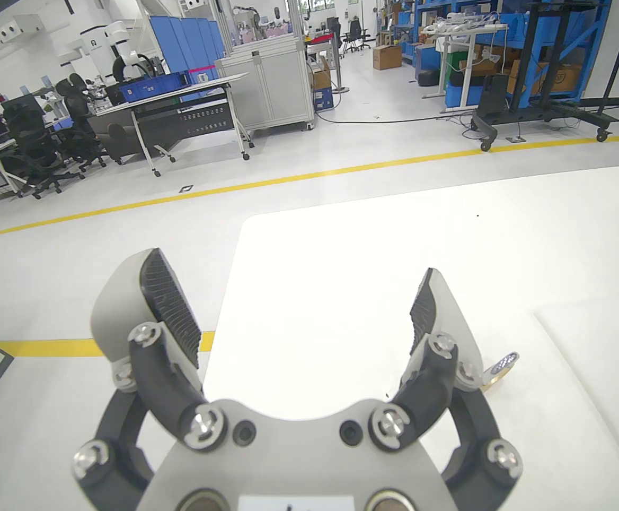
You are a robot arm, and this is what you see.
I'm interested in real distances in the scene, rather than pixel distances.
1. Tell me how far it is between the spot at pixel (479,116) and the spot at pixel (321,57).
7.5 feet
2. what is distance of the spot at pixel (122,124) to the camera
9.8 feet
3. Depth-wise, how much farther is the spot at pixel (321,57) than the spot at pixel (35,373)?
7.2 feet
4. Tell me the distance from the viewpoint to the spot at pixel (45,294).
5.4 feet
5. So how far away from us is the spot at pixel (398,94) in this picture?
11.3 feet
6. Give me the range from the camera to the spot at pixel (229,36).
8.6 feet
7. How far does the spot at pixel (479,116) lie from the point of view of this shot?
7.4 feet
